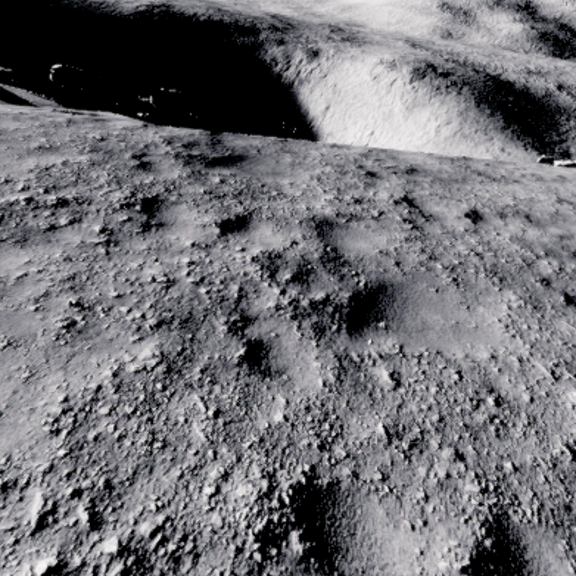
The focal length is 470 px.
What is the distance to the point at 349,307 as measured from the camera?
4604 millimetres

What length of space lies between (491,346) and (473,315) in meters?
0.49

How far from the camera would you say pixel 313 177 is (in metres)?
7.80

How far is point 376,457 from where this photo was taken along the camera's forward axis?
3165mm

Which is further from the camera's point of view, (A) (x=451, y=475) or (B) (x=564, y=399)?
(B) (x=564, y=399)

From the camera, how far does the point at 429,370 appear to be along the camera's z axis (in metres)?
4.04

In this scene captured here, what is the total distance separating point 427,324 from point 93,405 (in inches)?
121

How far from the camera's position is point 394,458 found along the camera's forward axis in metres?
3.19

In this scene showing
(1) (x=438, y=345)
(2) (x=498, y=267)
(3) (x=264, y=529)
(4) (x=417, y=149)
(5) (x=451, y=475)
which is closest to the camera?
(3) (x=264, y=529)

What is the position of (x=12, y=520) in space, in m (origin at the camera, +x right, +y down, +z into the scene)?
(-1.37, 1.15, 2.36)

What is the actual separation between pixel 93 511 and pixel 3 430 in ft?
2.54

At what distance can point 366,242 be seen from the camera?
5.92 meters

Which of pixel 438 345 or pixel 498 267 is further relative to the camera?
pixel 498 267

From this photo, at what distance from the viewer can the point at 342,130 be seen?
7485cm

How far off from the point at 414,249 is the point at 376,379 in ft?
8.81

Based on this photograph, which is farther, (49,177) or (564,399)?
(49,177)

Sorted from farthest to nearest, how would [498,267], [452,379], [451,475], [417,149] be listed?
[417,149] → [498,267] → [452,379] → [451,475]

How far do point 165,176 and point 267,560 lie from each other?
5.22 metres

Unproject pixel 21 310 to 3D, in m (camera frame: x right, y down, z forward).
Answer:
(-2.07, 0.16, 3.62)

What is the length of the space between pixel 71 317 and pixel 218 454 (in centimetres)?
167

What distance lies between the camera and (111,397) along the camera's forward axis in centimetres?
311

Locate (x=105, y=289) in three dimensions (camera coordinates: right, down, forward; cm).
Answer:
(-158, 0, 404)

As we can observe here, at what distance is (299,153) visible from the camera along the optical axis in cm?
897
